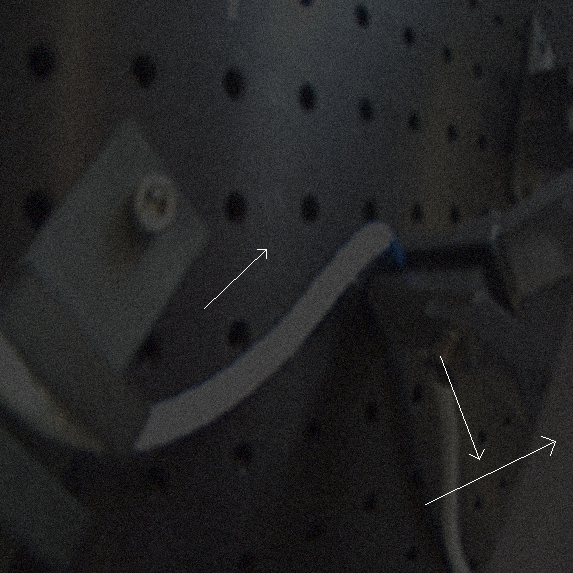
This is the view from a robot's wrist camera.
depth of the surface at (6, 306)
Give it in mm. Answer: Around 61 mm.
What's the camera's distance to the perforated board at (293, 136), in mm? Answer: The perforated board at (293, 136) sits about 126 mm away.
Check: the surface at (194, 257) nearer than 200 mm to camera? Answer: Yes
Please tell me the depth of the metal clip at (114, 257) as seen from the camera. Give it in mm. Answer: 94 mm.
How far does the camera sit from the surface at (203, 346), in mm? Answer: Its depth is about 112 mm.
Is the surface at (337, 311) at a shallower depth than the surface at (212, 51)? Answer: No
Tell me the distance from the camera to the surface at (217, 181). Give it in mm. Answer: Its depth is about 113 mm.
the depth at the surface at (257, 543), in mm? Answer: 123 mm, roughly.
